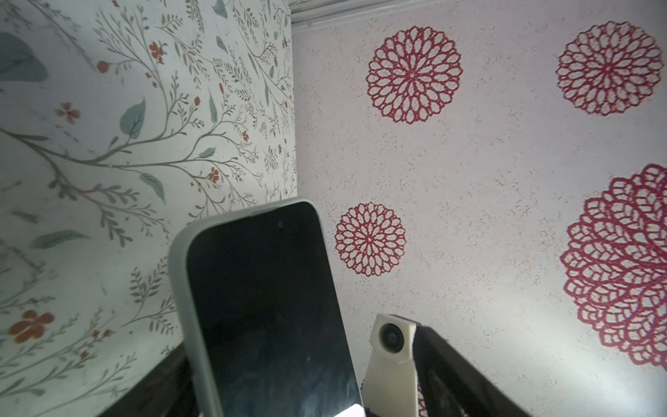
> how far is the hand from the phone case seen at (193, 337) at the finger tips
Around 45 mm
